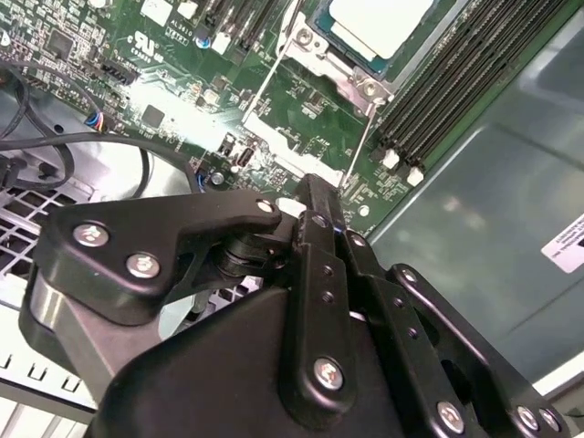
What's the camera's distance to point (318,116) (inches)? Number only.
8.7
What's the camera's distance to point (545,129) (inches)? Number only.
7.0
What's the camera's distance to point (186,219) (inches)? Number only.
3.5
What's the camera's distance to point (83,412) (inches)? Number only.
8.6
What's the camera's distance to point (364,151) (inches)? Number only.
9.1
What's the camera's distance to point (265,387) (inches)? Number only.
2.5
